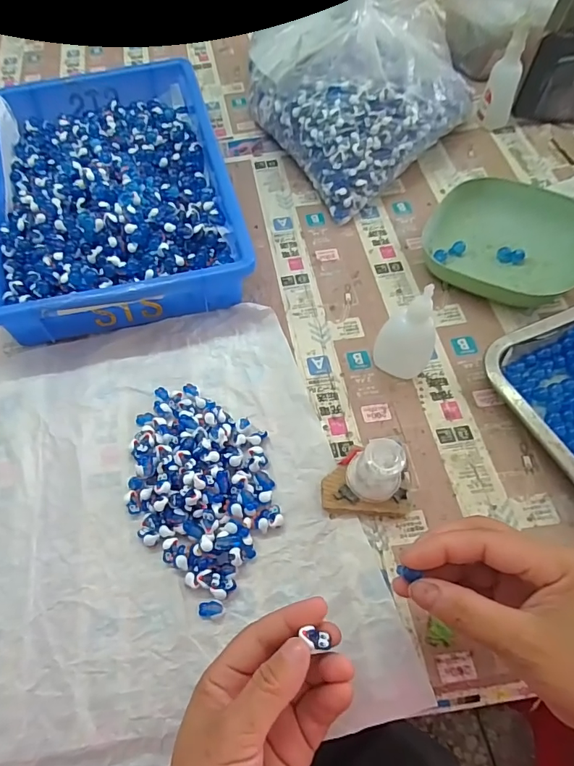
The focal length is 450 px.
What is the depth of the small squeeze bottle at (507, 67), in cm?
50.7
